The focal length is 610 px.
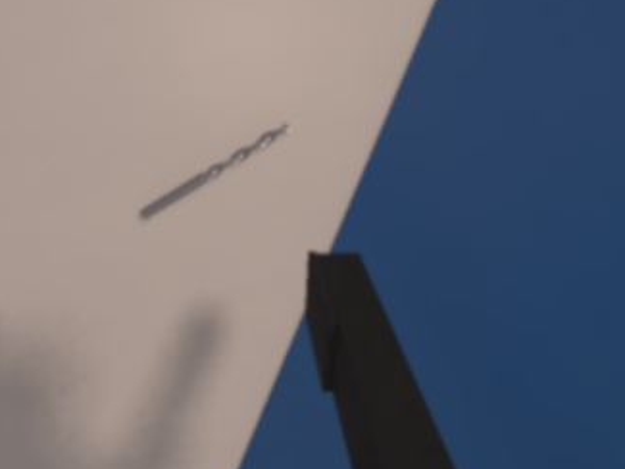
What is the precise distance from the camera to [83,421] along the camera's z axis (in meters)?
0.304

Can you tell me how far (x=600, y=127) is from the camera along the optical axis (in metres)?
0.266

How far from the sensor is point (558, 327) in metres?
0.302

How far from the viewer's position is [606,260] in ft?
0.952

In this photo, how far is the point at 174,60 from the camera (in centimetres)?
24.0
